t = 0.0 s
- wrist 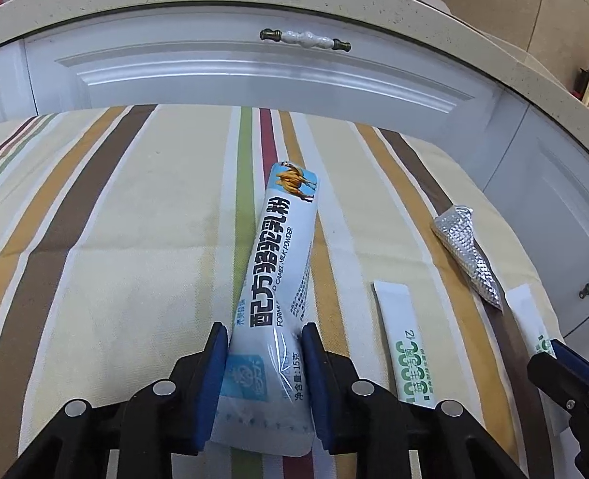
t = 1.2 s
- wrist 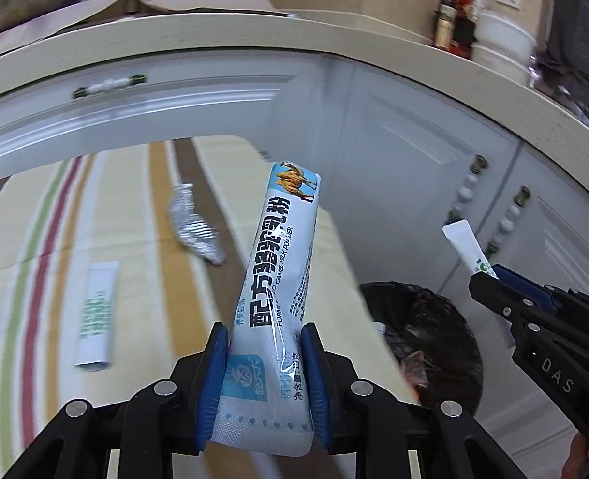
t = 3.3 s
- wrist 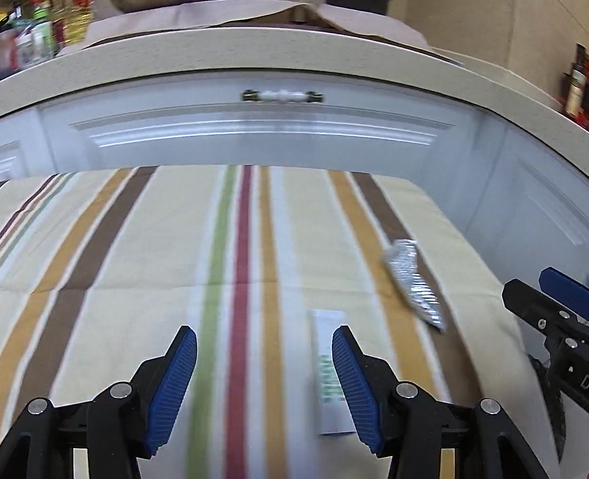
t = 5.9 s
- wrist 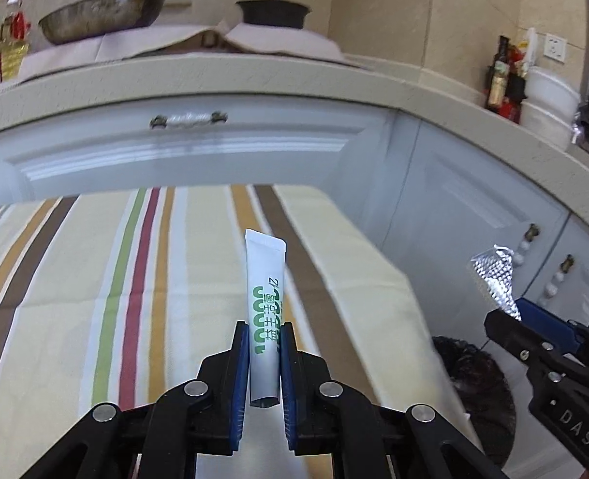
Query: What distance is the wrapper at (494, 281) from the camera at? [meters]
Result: 0.154 meters.
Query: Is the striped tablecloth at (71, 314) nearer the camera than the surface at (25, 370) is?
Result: No.
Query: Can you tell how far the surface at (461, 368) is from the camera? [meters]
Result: 0.438 meters.
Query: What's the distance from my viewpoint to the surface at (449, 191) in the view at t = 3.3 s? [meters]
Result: 0.603 meters.
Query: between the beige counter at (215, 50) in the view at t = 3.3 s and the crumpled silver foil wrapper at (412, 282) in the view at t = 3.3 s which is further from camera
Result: The beige counter.
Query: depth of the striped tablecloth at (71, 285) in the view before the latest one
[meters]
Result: 0.193 meters.
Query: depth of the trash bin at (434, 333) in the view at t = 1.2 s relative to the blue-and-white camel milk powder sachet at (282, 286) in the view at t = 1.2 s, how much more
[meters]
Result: 0.338 meters.
